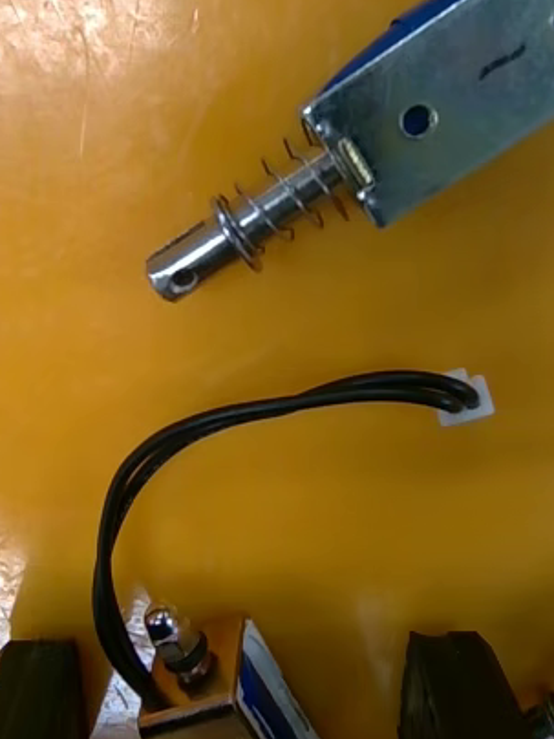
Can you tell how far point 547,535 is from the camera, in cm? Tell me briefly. Estimated at 9.6 centimetres.
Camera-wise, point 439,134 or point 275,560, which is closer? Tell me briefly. Going with point 439,134.
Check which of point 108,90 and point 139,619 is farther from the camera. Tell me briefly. It's point 139,619.
